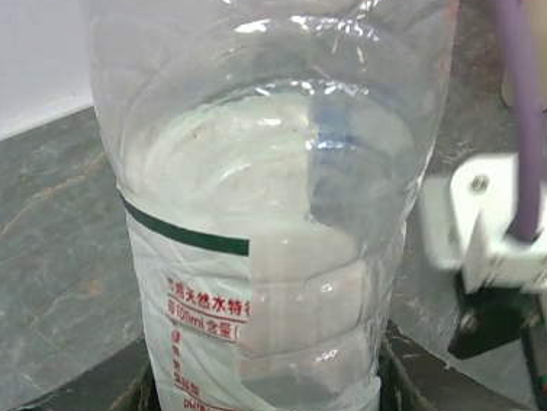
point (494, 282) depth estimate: 0.170 m
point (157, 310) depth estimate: 0.080 m
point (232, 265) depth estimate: 0.070 m
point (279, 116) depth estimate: 0.072 m
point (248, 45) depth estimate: 0.072 m
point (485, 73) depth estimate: 0.650 m
